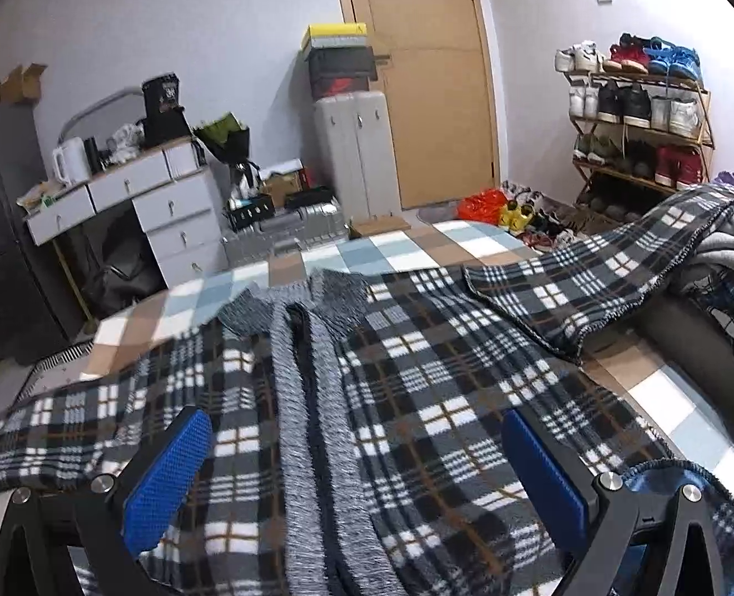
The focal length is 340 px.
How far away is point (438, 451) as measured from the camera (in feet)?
0.762

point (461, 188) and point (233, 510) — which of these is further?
point (461, 188)

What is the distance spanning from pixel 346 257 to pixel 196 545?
461 mm

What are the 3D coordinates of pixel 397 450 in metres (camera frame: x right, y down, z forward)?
(0.023, 0.114, 0.239)

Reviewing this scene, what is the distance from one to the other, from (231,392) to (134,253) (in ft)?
4.687

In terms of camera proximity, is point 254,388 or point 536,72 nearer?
point 254,388

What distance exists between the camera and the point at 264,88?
1458 millimetres

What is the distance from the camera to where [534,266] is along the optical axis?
393 millimetres

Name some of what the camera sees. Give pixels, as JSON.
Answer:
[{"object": "collar", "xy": [294, 301]}]

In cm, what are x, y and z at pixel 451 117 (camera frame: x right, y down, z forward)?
(51.5, -109.3, 182.0)

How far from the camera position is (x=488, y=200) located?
5.453ft

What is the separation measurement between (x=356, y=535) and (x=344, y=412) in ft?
0.358

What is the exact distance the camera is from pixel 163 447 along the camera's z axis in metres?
0.075

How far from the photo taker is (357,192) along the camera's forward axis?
140.2 centimetres

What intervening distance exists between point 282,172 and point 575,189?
149.3 cm

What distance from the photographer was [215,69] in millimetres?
1319

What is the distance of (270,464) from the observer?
23.4 centimetres

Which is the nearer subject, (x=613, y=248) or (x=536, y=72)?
(x=613, y=248)
